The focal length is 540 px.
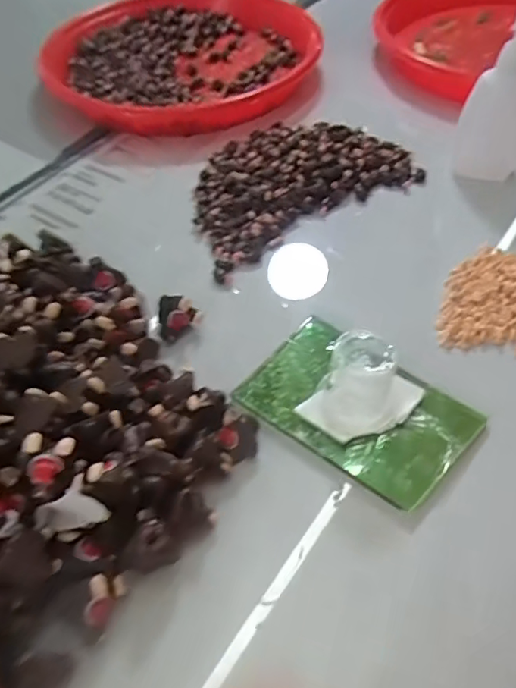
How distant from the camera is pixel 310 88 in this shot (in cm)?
45.7

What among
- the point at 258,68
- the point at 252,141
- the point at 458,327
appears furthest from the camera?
the point at 258,68

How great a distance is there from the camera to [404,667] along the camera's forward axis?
0.20m

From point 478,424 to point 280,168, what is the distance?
0.21 metres

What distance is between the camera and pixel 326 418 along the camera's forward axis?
25.4 centimetres

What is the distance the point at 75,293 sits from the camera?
0.977 ft

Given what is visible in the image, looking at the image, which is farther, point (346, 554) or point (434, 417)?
point (434, 417)

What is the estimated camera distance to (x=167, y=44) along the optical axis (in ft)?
1.72

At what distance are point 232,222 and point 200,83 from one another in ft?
0.65

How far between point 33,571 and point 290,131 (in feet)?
1.11

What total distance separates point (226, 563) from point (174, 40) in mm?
492

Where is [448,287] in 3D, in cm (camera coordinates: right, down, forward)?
(11.0, -3.2, 31.2)

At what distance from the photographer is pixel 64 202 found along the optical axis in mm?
385

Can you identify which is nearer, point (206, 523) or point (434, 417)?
point (206, 523)

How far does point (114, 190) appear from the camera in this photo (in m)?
0.39

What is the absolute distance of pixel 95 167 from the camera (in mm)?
406

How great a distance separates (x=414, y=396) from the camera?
26.0 cm

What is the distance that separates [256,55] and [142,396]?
384mm

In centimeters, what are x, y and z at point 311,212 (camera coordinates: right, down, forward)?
(3.5, -8.6, 36.0)

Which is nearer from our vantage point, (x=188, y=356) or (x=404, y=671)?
(x=404, y=671)

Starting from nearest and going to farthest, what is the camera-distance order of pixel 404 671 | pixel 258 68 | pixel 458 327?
pixel 404 671 → pixel 458 327 → pixel 258 68

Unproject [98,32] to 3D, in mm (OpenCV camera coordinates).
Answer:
(-150, -292, 525)

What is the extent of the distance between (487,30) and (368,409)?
17.79 inches
